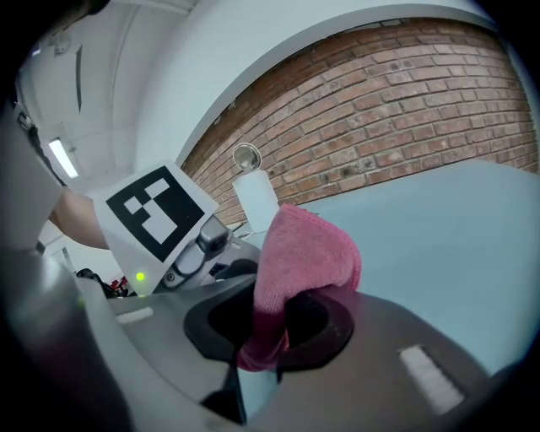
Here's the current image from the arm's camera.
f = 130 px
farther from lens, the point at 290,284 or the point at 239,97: point at 239,97
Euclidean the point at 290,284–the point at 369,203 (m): 0.359
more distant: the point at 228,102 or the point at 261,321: point at 228,102
